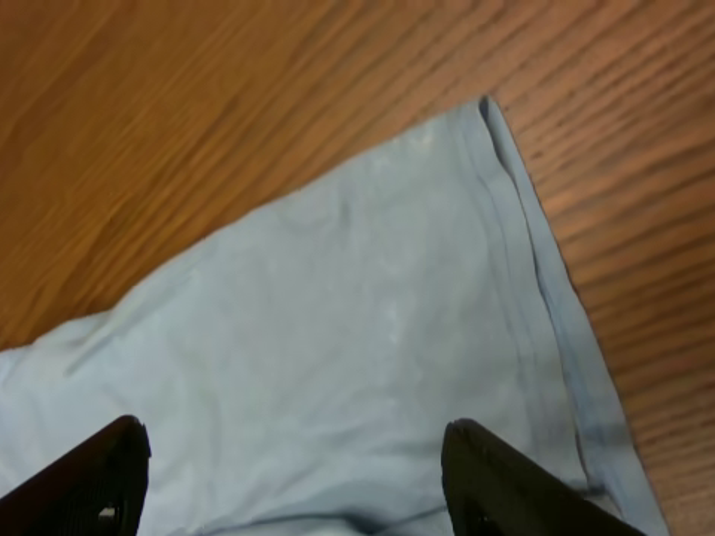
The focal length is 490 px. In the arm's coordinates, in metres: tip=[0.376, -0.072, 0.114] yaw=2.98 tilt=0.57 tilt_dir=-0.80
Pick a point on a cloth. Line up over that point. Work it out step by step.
Cloth: at (368, 317)
Where the gripper would land: (427, 322)
Error right in the picture ≈ -0.026 m
Error up in the picture ≈ 0.000 m
Picture right, in the arm's axes = (cos(yaw), sin(yaw)) = (cos(2.98), sin(2.98)) = (-0.987, 0.161)
Picture up, in the arm's axes = (-sin(yaw), cos(yaw)) = (-0.161, -0.987)
Move = error right * picture right + error up * picture up = -0.026 * (-0.987, 0.161) + 0.000 * (-0.161, -0.987) = (0.026, -0.004) m
New position = tip + move = (0.376, -0.072) + (0.026, -0.004) = (0.402, -0.076) m
Length of the move = sqrt(0.026^2 + (-0.004)^2) = 0.026 m
Already lined up (within 0.02 m)? 0.026 >= 0.02, so no
